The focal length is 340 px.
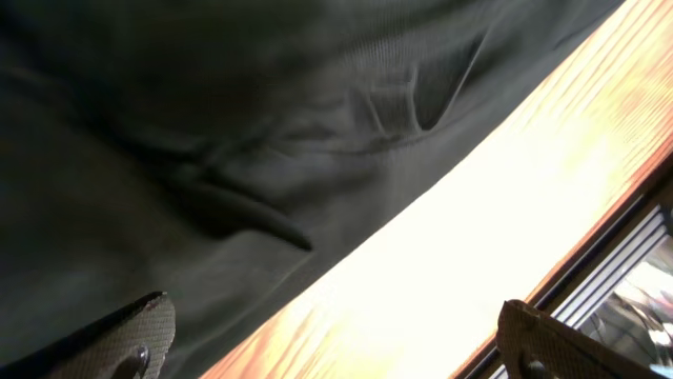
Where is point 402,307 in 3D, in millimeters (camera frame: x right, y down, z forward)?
(42, 77, 224)

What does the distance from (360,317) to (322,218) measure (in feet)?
0.27

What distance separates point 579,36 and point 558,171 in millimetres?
86

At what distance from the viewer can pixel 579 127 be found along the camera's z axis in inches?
8.50

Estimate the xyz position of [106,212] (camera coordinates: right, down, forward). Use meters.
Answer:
(-0.088, 0.008, 0.129)

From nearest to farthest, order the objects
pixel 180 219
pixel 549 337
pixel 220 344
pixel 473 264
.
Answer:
pixel 549 337, pixel 180 219, pixel 220 344, pixel 473 264

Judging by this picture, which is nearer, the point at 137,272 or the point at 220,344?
the point at 137,272

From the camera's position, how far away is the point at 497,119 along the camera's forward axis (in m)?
0.18

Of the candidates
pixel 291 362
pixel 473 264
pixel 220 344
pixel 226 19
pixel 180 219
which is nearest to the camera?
pixel 226 19

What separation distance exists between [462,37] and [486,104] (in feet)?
0.12

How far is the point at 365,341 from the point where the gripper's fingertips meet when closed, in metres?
0.15

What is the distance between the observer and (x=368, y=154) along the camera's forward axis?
16.3 centimetres

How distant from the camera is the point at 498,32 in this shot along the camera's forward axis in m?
0.16

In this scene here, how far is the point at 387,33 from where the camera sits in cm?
14.1

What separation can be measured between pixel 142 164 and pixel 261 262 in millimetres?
68

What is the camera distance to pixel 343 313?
20.4 centimetres

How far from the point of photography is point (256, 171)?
5.74 inches

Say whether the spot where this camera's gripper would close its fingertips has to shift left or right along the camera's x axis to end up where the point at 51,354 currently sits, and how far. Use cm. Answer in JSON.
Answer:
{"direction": "left", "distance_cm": 5.0}

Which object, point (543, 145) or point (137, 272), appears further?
point (543, 145)

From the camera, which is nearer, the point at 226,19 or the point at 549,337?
the point at 549,337

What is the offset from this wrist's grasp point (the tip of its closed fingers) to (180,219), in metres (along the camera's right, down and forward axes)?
(-0.064, -0.022, 0.046)

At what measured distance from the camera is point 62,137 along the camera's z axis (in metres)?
0.11

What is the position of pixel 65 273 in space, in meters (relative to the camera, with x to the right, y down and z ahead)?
(-0.107, 0.033, 0.133)

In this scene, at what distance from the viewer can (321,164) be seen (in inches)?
6.16

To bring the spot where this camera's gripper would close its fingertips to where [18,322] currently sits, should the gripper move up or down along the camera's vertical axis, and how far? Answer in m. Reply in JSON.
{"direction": "down", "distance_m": 0.019}

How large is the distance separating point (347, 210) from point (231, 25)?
9.6 centimetres

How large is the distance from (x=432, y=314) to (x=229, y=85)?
0.659 ft
